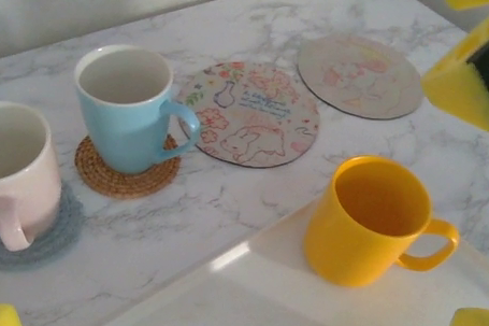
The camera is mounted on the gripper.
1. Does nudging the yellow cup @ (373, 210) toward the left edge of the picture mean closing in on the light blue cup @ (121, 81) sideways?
yes
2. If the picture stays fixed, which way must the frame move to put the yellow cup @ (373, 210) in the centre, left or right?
right
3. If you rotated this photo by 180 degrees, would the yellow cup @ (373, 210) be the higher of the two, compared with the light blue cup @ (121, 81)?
yes
